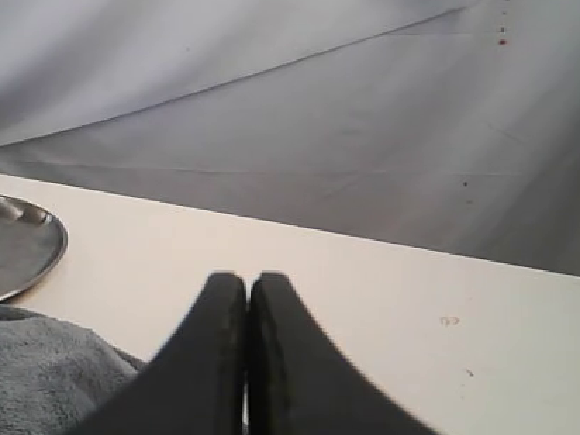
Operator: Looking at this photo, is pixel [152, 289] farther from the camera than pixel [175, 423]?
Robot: yep
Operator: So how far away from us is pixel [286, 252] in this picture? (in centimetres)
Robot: Pixel [286, 252] sits about 67.1 centimetres away.
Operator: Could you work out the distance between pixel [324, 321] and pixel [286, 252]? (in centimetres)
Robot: Close to 12.0 centimetres.
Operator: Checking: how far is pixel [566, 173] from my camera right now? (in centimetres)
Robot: It's about 120.8 centimetres away.
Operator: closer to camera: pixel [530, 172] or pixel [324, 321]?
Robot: The nearer one is pixel [324, 321].
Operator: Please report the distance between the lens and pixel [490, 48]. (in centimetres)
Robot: It's roughly 114.9 centimetres from the lens.
